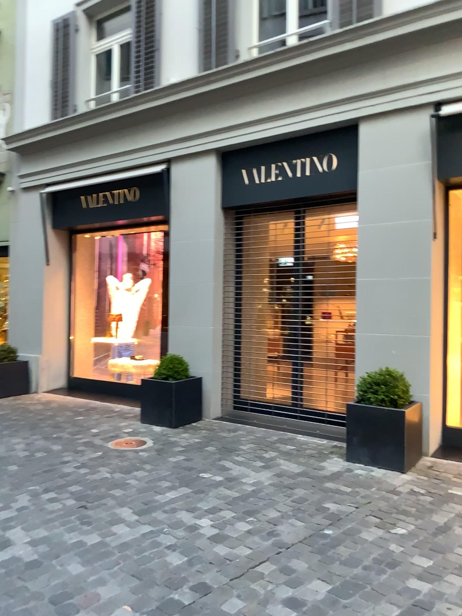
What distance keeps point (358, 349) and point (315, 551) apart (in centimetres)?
250

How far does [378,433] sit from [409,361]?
0.82m

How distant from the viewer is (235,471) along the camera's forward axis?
13.4 ft

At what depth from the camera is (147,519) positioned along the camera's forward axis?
3.15 metres

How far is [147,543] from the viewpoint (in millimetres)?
2840

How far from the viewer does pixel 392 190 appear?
4770 mm

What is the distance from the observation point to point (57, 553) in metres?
2.73

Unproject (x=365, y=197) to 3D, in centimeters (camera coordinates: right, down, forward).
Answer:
(130, -100, 491)

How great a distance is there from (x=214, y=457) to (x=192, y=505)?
1.10m

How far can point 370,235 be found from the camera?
488 centimetres

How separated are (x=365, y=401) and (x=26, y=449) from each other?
10.0 ft

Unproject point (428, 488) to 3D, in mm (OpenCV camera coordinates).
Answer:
(1418, 1339, 3664)

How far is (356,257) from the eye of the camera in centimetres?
497

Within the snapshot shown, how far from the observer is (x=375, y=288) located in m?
4.84

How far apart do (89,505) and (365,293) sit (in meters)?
3.04

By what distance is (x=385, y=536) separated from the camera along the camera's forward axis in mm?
2922

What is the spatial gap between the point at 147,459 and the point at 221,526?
1.51 m

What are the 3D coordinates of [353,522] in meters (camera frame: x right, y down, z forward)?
(0.75, 1.35, 3.12)
